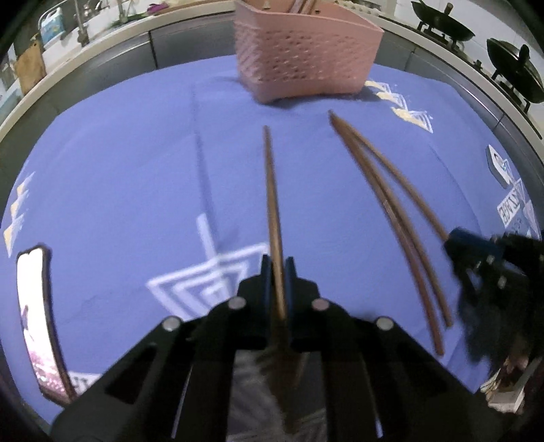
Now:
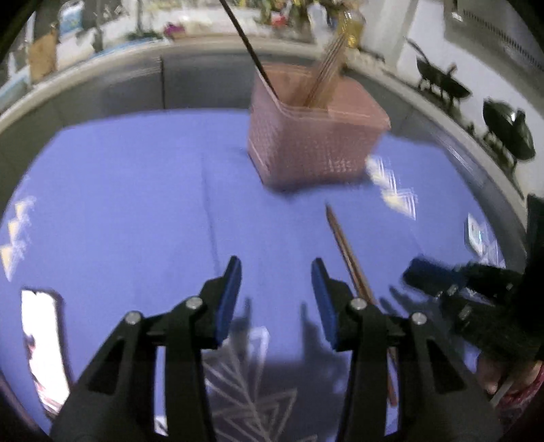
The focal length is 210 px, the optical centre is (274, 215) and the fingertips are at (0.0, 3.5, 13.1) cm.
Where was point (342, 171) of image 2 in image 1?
[342, 81]
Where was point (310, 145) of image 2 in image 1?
[299, 47]
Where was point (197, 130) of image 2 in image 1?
[186, 73]
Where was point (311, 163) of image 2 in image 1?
[304, 69]
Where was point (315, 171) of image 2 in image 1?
[311, 80]
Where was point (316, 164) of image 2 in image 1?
[310, 70]
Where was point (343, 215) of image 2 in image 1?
[350, 121]
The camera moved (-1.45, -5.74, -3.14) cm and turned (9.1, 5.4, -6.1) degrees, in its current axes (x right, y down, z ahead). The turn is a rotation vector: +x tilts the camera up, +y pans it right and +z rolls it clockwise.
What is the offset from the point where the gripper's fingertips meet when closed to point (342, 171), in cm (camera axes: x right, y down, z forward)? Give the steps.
Match in image 1: (342, 81)
Lens distortion: too large to triangulate
Depth ≈ 26.7 cm
Right of the camera ≈ 9.1 cm
Down from the camera ≈ -5.9 cm
Offset = (right, down, depth) − fingertips = (9.1, -5.9, 26.7) − (0.0, 3.5, 13.1) = (9.1, -9.4, 13.6) cm
Would the fingertips close on that exact spot? no
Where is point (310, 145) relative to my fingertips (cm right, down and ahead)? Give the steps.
Match in image 1: (299, 47)
Lens distortion: too large to triangulate
Depth ≈ 20.7 cm
Right of the camera ≈ 3.8 cm
Down from the camera ≈ -7.3 cm
Offset = (right, down, depth) − fingertips = (3.8, -7.3, 20.7) − (0.0, 3.5, 13.1) = (3.8, -10.8, 7.6) cm
Would the fingertips close on that exact spot? no
